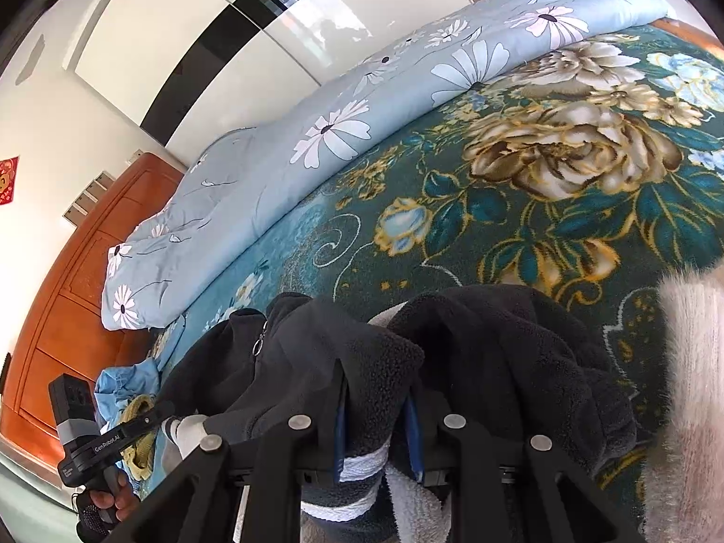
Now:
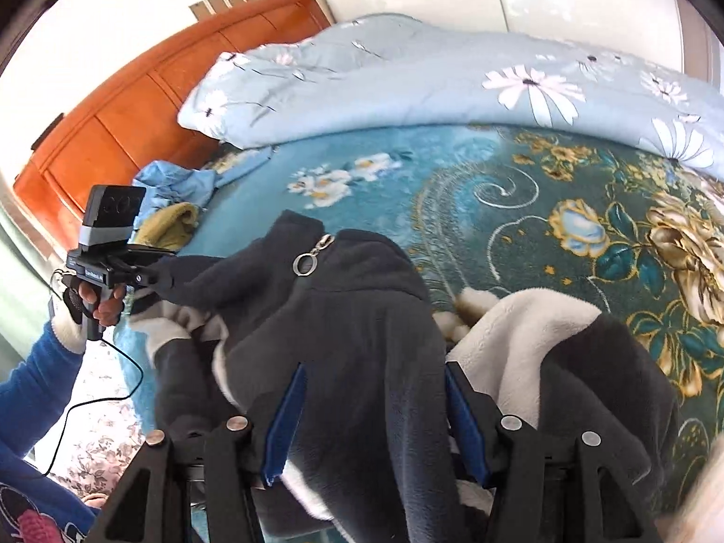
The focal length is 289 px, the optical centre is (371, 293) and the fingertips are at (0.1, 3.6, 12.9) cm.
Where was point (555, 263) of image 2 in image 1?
[388, 275]
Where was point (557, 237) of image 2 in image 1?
[384, 250]
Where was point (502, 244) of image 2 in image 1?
[343, 293]
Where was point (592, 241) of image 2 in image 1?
[415, 228]
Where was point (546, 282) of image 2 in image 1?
[386, 299]
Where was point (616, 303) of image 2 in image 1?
[459, 264]
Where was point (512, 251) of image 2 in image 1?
[352, 292]
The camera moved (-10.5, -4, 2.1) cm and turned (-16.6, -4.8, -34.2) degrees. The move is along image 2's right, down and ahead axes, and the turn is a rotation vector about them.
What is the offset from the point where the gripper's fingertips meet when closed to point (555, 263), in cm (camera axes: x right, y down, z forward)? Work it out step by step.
Same point in image 1: (388, 275)
Lens distortion: too large to triangulate
Depth by eye ≈ 22.5 cm
Right of the camera ≈ 16.9 cm
Down from the camera ≈ -2.8 cm
From the fingertips = (right, down, depth) - fingertips = (16.9, -2.8, 22.5) - (0.1, 3.6, 12.9) = (16.8, -6.4, 9.6) cm
Between the fingers? no
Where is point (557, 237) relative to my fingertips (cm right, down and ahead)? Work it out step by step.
Same point in image 1: (384, 250)
Lens distortion: too large to triangulate
Depth by eye ≈ 23.9 cm
Right of the camera ≈ 18.5 cm
Down from the camera ≈ -5.6 cm
From the fingertips = (right, down, depth) - fingertips = (18.5, -5.6, 23.9) - (0.1, 3.6, 12.9) = (18.4, -9.2, 11.0) cm
Between the fingers? no
